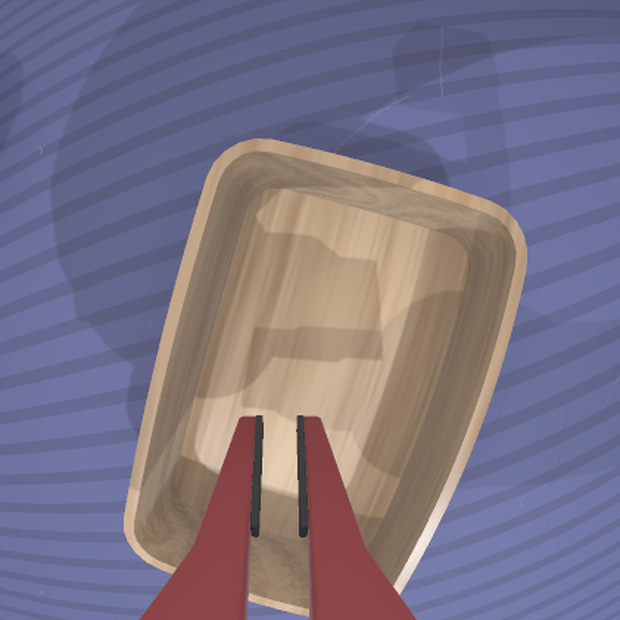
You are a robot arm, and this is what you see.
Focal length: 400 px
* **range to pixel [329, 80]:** 0.130 meters
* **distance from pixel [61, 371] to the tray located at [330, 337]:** 0.108 meters
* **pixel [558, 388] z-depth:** 0.131 meters
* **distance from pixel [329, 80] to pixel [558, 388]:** 0.144 meters
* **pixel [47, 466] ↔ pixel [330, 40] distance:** 0.215 meters
